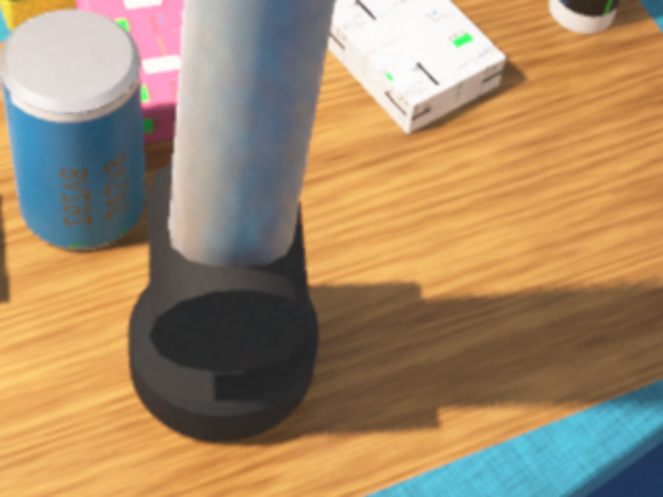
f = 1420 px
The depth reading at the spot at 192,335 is 640 millimetres.
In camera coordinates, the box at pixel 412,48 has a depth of 836 millimetres.
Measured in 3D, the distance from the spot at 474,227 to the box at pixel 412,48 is 117 millimetres.
